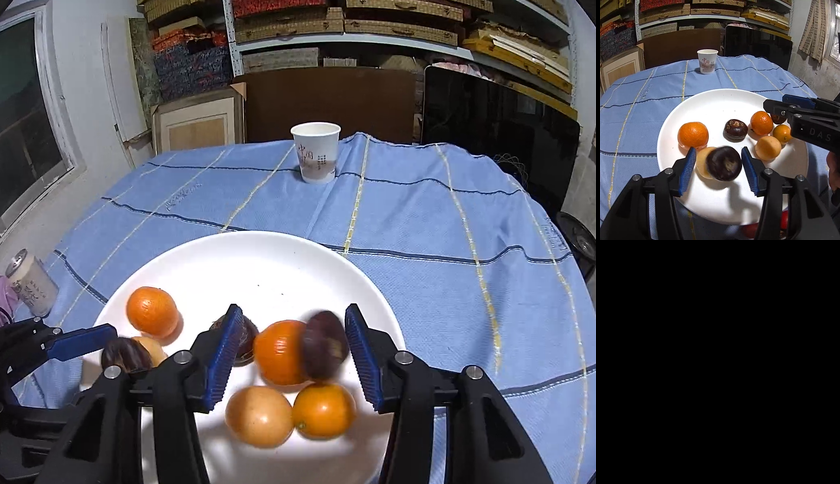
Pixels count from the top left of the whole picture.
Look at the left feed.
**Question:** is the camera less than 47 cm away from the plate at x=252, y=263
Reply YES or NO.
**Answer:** YES

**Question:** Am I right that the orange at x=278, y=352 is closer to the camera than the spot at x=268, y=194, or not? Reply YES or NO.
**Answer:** YES

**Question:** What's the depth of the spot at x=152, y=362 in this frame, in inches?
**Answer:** about 5.4 in

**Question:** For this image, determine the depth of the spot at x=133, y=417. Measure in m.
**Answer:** about 0.054 m

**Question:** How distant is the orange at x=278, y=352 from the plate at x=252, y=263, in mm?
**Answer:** about 110 mm

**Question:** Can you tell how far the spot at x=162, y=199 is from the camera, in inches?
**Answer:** about 15.6 in

